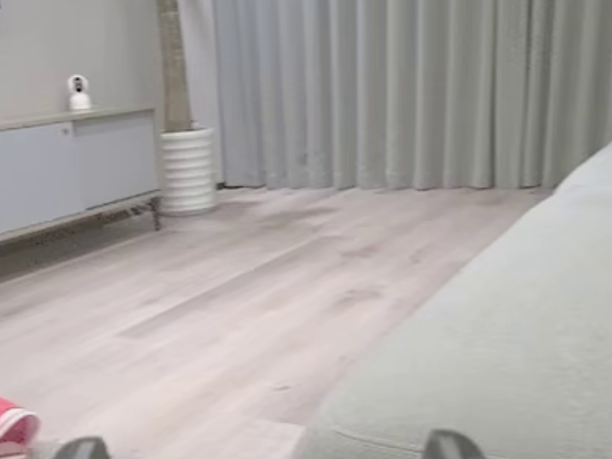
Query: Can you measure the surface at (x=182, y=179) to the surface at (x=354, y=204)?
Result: 78 cm
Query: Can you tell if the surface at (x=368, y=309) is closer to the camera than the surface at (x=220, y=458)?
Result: No
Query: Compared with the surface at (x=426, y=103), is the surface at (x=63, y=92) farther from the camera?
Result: No
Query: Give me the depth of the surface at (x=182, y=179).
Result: 357 cm
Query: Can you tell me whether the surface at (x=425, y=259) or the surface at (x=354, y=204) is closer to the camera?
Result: The surface at (x=425, y=259)
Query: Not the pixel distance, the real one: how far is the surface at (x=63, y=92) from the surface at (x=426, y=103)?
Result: 165 cm
